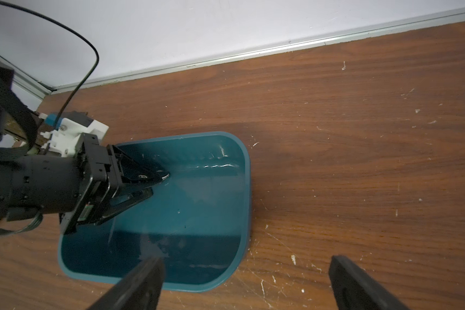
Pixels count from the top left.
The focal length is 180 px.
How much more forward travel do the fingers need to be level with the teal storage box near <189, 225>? 134 millimeters
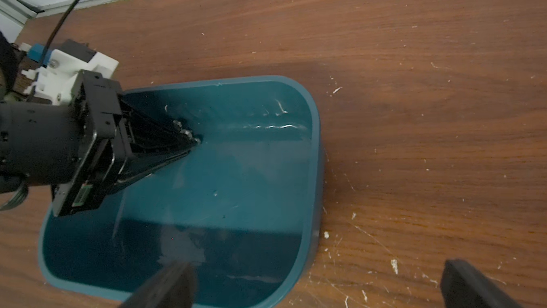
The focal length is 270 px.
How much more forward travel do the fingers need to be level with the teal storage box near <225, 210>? 139 millimeters
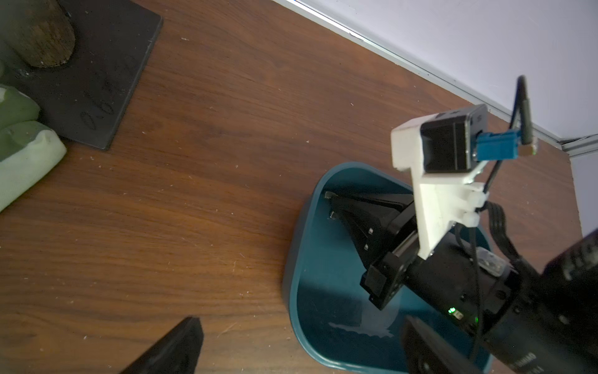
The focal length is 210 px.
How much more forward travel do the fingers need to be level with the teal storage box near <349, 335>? 82 millimeters
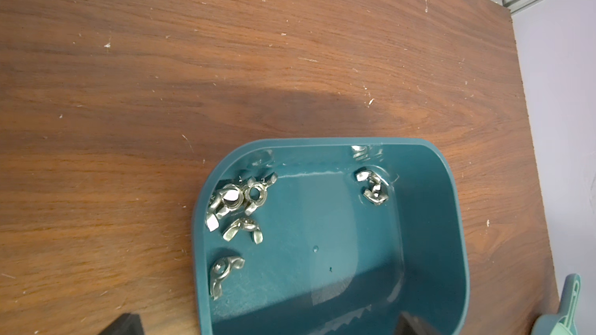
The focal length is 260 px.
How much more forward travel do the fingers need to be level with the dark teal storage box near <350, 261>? 134 millimeters
